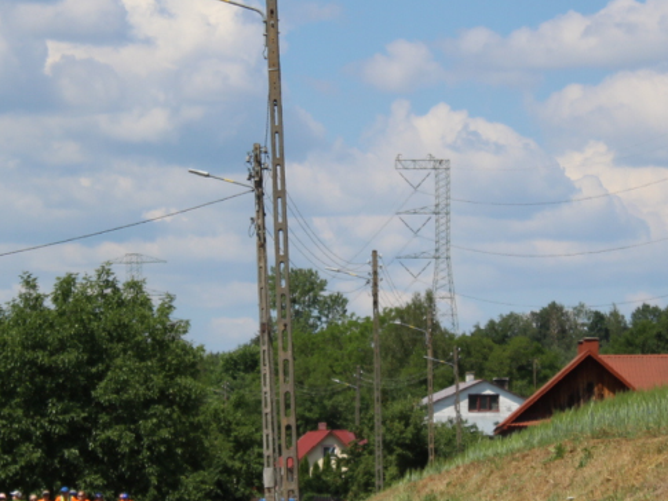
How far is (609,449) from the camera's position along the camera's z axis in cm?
2219

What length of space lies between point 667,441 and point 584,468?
1.35 metres

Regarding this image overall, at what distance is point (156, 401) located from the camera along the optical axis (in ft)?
222

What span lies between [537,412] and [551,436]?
4765cm

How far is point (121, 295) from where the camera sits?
7066 centimetres

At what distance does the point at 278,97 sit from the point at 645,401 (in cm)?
786

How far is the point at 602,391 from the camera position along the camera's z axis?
6352cm

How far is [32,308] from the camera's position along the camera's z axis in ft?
223

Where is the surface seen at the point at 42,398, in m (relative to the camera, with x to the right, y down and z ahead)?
(-12.78, 6.48, 67.05)

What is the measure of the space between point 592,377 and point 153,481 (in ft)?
63.9

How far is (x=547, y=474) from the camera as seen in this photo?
2259cm

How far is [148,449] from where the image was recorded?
66.9 meters

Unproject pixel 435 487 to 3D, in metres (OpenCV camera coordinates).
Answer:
(1.75, 4.09, 26.50)

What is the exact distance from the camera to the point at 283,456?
26.4m

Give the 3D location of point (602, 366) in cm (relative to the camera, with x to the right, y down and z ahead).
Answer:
(1111, 483, 6412)

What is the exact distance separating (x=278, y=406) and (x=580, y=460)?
653cm

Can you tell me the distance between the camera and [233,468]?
78.0m
